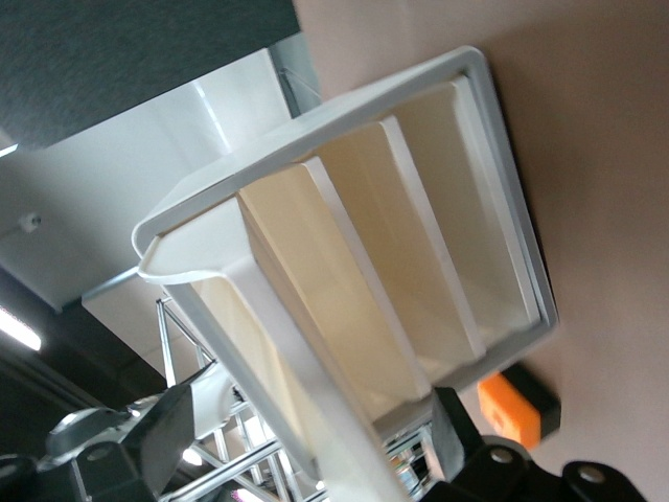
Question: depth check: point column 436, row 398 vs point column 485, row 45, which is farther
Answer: point column 485, row 45

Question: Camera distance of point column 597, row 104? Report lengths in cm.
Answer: around 24.8 centimeters

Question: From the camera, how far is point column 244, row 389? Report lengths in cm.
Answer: around 32.8 centimeters

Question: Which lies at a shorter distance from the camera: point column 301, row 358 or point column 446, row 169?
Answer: point column 301, row 358

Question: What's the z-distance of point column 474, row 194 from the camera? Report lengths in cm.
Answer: around 37.6 centimeters

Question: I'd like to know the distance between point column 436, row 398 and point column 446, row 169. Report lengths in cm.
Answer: around 26.2 centimeters

